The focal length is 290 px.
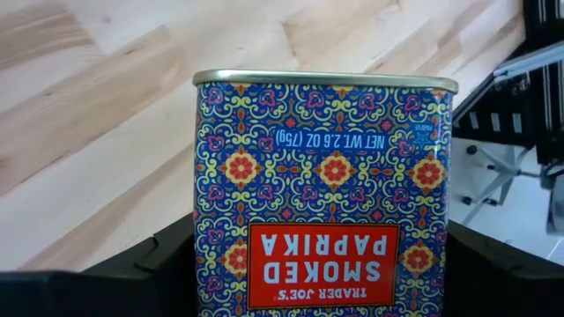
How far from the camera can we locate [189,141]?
0.24m

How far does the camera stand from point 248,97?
64mm

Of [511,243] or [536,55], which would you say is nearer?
[536,55]

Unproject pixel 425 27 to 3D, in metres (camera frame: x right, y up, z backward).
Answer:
(0.179, 0.170, -0.359)

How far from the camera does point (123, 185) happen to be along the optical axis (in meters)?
0.22

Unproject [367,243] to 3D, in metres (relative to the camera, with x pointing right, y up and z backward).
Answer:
(0.020, -0.020, -0.070)

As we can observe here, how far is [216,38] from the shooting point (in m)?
0.24

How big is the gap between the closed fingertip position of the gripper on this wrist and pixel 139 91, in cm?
17.7

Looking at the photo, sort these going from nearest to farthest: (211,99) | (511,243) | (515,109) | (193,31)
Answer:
(211,99), (193,31), (515,109), (511,243)

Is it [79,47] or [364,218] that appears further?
[79,47]

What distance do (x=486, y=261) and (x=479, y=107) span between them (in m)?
0.69

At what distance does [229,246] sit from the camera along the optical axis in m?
0.07

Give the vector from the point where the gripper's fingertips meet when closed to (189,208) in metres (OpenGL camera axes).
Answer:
(-0.094, -0.023, -0.144)

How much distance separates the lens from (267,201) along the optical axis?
0.07 meters

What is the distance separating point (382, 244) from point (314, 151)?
29mm

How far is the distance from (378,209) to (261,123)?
3.5cm

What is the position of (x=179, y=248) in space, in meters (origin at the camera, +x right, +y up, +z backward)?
(-0.025, -0.021, -0.069)

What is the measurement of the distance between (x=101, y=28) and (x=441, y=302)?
24.7 centimetres

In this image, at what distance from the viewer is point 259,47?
258mm

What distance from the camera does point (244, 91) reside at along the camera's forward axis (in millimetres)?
63

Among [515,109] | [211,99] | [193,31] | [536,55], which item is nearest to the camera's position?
[211,99]

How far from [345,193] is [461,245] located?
0.105ft

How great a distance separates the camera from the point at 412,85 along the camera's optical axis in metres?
0.07

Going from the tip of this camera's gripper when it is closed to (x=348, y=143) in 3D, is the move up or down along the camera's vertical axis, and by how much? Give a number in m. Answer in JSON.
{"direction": "up", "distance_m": 0.023}

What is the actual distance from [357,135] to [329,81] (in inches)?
0.55

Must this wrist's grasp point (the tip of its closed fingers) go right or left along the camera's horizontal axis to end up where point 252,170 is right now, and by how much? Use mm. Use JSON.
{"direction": "left", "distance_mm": 17}

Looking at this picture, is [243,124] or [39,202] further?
[39,202]
